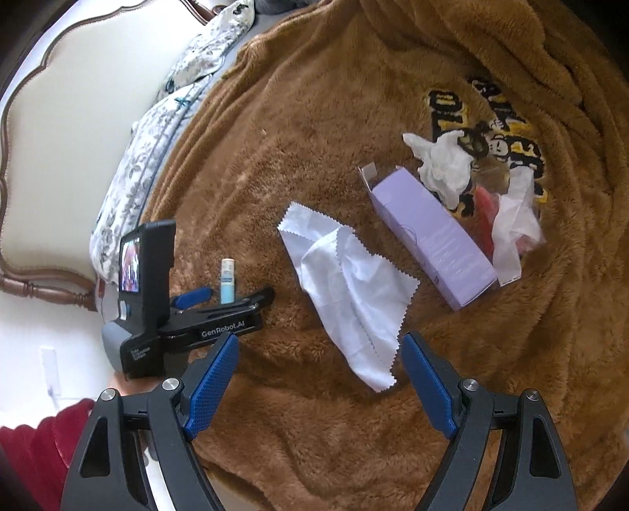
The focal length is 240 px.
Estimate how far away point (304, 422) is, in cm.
18.1
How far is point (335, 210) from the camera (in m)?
0.233
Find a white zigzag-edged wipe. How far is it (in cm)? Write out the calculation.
Position in the image: (348, 286)
Endpoints: (316, 312), (390, 261)
Apparent size = √((390 - 316)² + (312 - 261)²) = 90 px
Actual size ≈ 7.3 cm
Depth = focal length × actual size / apparent size = 240 × 7.3 / 90 = 19.5 cm
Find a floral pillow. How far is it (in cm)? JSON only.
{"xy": [157, 130], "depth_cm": 48.6}
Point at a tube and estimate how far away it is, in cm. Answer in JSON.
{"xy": [227, 281], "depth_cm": 27.0}
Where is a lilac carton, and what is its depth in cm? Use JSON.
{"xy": [432, 238], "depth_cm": 15.5}
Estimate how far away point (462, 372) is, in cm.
15.0
